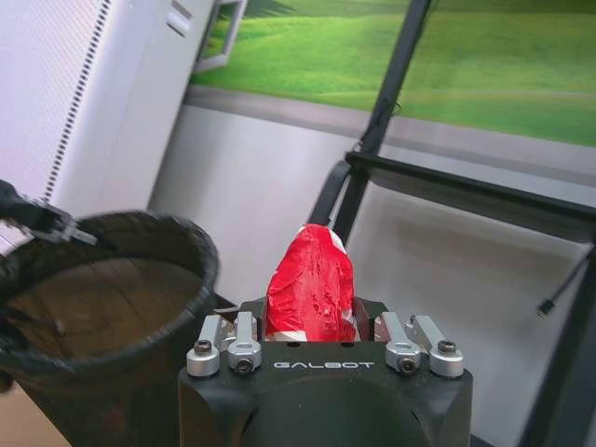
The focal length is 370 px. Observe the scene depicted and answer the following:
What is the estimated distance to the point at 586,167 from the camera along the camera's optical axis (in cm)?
77.4

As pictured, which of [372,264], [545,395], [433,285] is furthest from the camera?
[372,264]

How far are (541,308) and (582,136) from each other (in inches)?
15.95

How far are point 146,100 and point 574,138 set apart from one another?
42.02 inches

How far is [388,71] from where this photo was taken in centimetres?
88.1

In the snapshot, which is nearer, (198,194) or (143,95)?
(143,95)

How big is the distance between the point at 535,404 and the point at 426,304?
295 millimetres

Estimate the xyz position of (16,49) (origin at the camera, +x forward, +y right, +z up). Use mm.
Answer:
(1084, -827, 529)

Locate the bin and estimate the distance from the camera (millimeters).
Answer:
(112, 290), 463 millimeters

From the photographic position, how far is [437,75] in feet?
3.152

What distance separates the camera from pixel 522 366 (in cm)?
78.9

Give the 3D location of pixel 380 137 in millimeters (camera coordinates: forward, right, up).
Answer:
(877, 214, 214)

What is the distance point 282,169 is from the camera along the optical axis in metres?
1.187

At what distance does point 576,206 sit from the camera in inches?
21.17

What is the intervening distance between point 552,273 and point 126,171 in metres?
1.104

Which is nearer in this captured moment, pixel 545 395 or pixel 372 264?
pixel 545 395

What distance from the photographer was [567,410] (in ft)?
1.718

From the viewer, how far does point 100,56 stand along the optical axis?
888 mm
